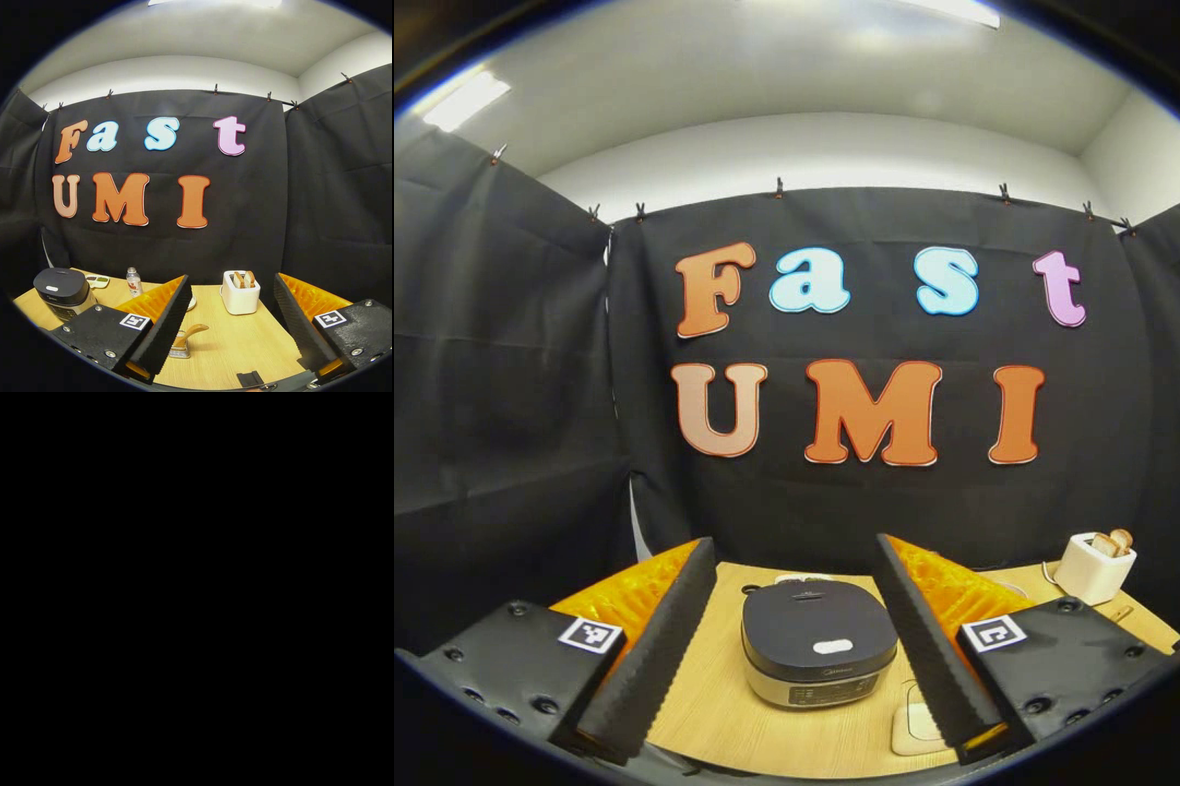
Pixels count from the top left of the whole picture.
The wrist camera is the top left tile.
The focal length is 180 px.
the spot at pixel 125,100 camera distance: 37 in
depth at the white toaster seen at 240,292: 21 in
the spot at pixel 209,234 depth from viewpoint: 37 in
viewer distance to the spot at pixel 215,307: 24 in
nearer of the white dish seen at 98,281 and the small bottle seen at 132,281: the small bottle
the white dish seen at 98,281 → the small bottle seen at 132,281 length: 14 in
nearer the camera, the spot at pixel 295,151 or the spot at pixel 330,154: the spot at pixel 330,154
